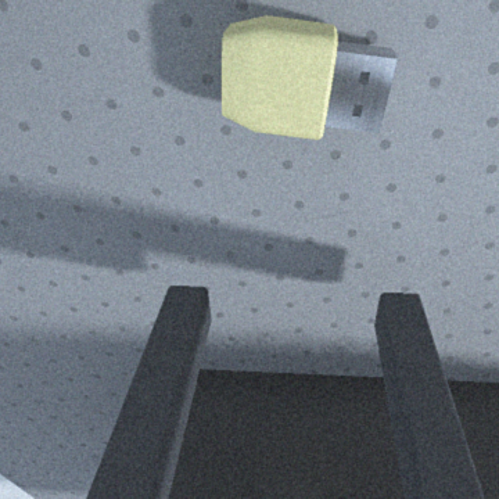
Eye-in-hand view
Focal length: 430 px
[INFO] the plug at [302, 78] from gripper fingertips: 2 in
